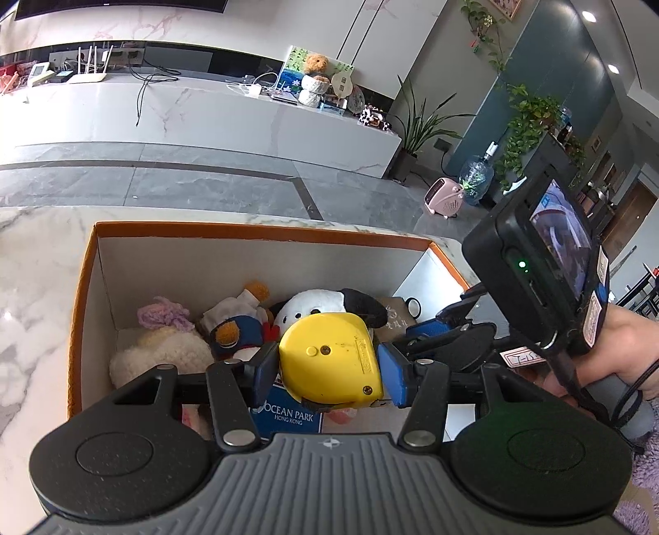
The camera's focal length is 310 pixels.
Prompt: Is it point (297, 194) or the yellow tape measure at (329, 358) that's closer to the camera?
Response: The yellow tape measure at (329, 358).

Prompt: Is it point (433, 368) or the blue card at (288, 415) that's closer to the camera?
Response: Point (433, 368).

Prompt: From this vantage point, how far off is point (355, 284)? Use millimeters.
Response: 304 millimeters.

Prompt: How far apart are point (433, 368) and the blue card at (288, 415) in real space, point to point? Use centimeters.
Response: 11.2 centimeters.

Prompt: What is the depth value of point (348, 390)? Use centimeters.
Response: 13.2 centimeters.

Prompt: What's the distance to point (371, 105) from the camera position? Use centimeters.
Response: 168.4 centimeters.

